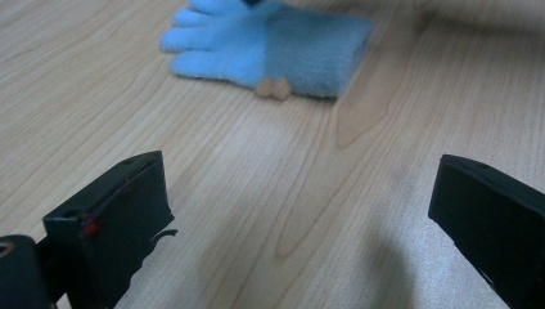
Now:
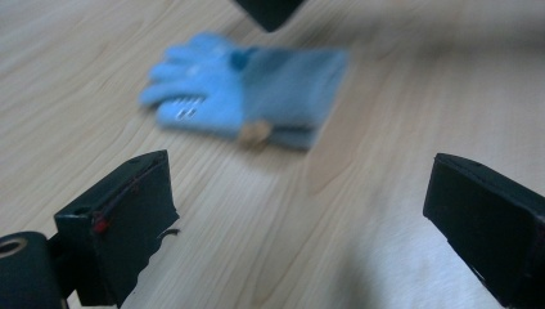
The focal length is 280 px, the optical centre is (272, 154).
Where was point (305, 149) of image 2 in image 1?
[333, 99]
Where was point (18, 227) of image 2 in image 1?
[29, 170]
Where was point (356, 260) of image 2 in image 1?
[389, 217]
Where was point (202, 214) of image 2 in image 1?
[221, 164]
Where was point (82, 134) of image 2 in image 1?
[94, 80]
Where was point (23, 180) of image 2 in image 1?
[33, 125]
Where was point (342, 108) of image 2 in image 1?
[374, 60]
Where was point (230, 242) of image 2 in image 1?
[251, 194]
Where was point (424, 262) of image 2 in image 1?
hidden
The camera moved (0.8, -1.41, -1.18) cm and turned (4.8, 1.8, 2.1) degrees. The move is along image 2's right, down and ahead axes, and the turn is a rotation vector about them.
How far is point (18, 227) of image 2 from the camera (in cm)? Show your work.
Same point in image 1: (29, 170)
Lens distortion: small
Without the rotation = (29, 170) rotated by (-4.8, -1.8, -2.1) degrees = (12, 204)
Disparity in y = 204 - 227 = -23 px
Pixels from centre = 204 - 154 = 50 px
Depth = (focal length * move down - pixels from centre * move ahead) / disparity = (280 * (-1.41) - 50 * (-1.18)) / (-23) = (-394.8 - (-59)) / (-23) = -335.8 / (-23) = 14.6 cm
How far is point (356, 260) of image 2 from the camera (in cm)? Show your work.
Same point in image 1: (389, 217)
Lens distortion: small
Without the rotation = (389, 217) rotated by (-4.8, -1.8, -2.1) degrees = (384, 237)
Disparity in x = 384 - 356 = 28 px
Pixels from centre = 384 - 272 = 112 px
Depth = (focal length * move right - pixels from centre * move ahead) / disparity = (280 * 0.8 - 112 * (-1.18)) / 28 = (224 - (-132.16)) / 28 = 356.16 / 28 = 12.7 cm
